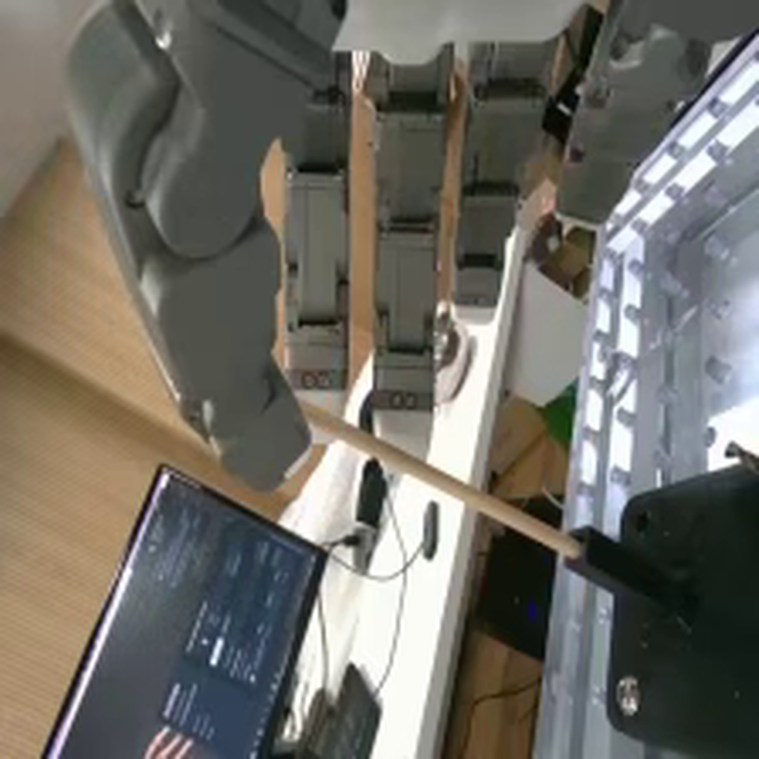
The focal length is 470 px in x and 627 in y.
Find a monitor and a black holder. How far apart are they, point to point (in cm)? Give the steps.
Monitor: pixel (188, 628), depth: about 77.6 cm
Black holder: pixel (679, 594), depth: about 16.0 cm
Difference in the image plane: about 50.5 cm
Depth difference = 77.6 - 16.0 = 61.6 cm
Total distance = sqrt(difference in the image plane^2 + depth difference^2) = sqrt(50.5^2 + 61.6^2) = 79.7 cm
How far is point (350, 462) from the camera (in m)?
0.98
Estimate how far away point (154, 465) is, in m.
2.45
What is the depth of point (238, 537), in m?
0.82
